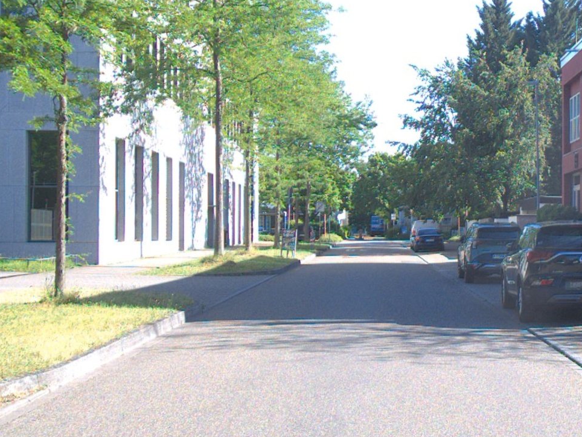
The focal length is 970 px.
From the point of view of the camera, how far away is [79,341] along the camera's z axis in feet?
40.0

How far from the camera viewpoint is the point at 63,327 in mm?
13547

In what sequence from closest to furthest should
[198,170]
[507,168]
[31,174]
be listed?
[31,174], [198,170], [507,168]

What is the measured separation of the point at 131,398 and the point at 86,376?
1664mm

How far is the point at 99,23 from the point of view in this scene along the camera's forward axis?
61.6 ft

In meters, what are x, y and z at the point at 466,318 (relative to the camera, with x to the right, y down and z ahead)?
(3.00, 1.63, 16.47)

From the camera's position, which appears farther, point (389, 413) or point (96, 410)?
point (96, 410)

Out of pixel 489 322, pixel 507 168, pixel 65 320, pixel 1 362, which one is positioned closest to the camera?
pixel 1 362

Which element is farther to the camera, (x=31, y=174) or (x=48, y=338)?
(x=31, y=174)

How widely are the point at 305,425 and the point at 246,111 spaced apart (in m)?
29.9

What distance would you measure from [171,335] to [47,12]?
5.11 metres

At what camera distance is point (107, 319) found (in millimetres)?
14788

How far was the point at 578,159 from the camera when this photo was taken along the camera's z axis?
38858 mm

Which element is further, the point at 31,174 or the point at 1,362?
the point at 31,174

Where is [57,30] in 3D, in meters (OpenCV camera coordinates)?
(-4.13, -3.18, 17.97)

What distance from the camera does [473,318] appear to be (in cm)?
1646

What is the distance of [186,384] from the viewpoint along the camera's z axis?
9791mm

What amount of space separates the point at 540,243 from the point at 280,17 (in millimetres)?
17869

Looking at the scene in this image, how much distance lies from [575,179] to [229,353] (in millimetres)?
32801

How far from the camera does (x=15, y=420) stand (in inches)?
328

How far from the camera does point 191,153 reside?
53.0 metres

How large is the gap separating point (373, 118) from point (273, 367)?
223ft

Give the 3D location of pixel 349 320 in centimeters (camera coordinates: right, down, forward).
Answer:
(95, 158, 1599)
